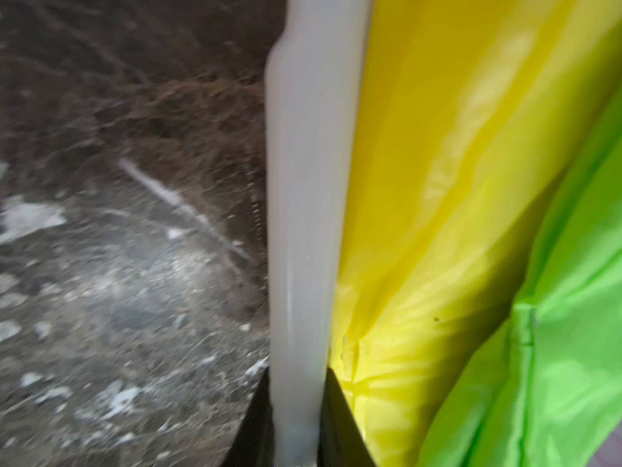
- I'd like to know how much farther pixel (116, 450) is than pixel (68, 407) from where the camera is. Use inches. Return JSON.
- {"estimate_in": 1.0}
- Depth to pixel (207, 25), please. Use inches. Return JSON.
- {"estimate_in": 4.6}
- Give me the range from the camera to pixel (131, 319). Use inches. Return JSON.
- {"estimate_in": 5.8}
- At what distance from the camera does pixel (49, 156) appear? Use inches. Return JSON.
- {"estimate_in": 4.2}
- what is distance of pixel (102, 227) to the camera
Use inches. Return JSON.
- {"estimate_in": 4.9}
